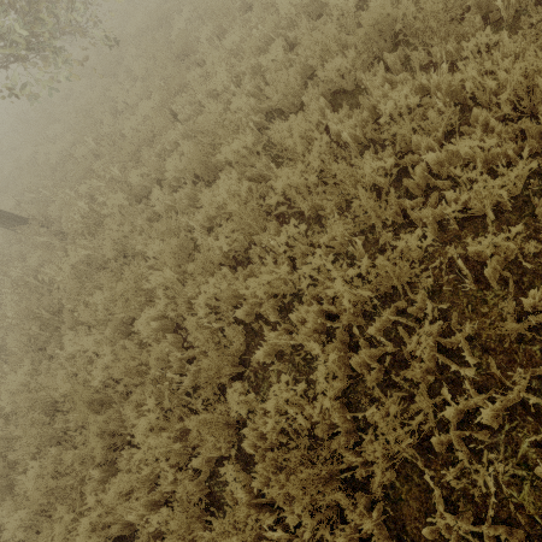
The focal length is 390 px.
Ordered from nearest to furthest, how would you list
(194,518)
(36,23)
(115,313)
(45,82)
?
(194,518), (115,313), (36,23), (45,82)

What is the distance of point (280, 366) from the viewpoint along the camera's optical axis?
439cm

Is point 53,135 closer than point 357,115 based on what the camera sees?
No

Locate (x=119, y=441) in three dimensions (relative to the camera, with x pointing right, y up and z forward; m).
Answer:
(-2.03, -2.26, 5.47)

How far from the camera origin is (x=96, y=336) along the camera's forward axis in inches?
240

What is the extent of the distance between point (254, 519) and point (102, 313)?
395cm

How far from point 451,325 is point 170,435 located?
325 cm

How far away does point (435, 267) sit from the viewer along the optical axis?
384 centimetres

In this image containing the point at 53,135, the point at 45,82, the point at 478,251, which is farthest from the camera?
the point at 53,135

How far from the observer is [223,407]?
169 inches

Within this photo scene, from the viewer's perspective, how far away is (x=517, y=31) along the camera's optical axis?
409cm

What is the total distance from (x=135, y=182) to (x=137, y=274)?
2.89 m

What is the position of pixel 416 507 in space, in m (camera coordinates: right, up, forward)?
(1.19, -1.92, 3.35)

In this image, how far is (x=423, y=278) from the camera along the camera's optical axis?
3724mm

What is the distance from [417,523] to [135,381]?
3.57m

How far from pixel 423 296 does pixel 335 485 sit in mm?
1857

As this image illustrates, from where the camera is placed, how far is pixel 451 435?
3.10m

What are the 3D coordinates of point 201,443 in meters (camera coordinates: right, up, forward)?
(-0.79, -1.95, 4.64)

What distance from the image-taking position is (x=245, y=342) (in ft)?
16.3

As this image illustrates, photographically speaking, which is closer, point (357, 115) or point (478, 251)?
point (478, 251)

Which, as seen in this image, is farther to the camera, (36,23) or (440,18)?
(36,23)

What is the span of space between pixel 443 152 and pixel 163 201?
4588 millimetres

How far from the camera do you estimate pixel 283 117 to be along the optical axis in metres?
5.91
